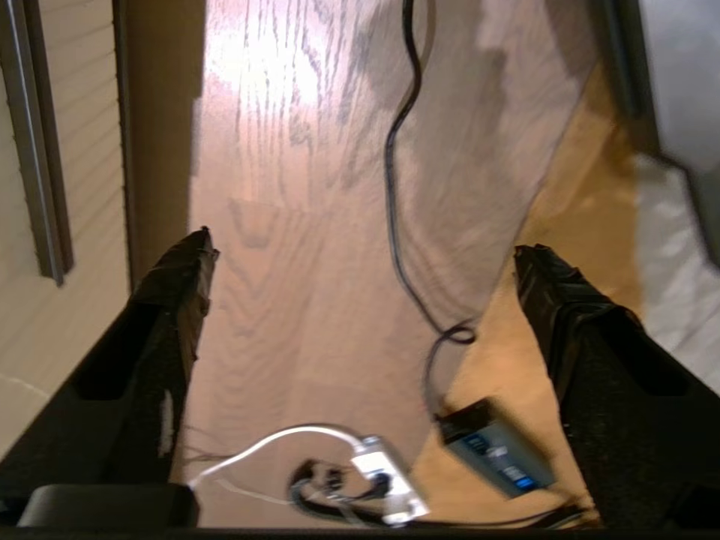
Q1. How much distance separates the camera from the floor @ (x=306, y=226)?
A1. Its depth is about 0.632 meters.

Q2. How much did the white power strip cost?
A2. The photo can't show its price

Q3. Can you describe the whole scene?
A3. Two dark gripper fingers frame a view down onto a wood-grain surface with a bright patch of reflected light. A black cable runs down it to a dark box with blue markings, near a white power strip and more cords. Brownish paper-like material lies on the right, and a pale ridged surface with a dark metal-looking bar is on the left.

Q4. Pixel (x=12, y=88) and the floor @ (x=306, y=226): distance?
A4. About 0.393 meters, straight-line.

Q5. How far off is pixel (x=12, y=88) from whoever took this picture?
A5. That's 0.262 meters.

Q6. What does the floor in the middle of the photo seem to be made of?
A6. Wood, or a wood-look laminate

